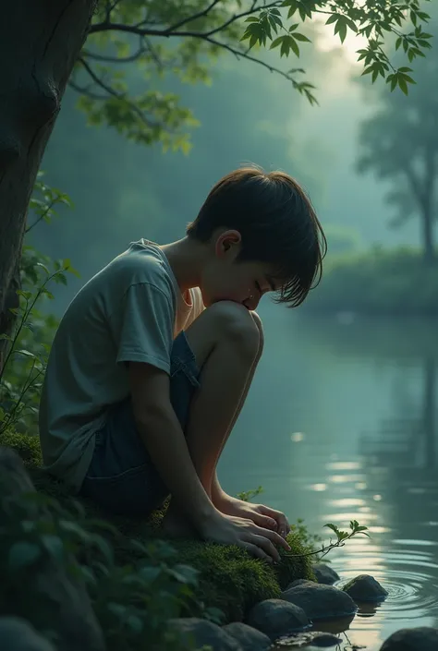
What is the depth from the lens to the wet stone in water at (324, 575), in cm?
327.7
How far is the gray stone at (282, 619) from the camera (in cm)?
260.9
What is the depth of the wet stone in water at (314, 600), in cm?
278.7
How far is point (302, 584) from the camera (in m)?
2.895
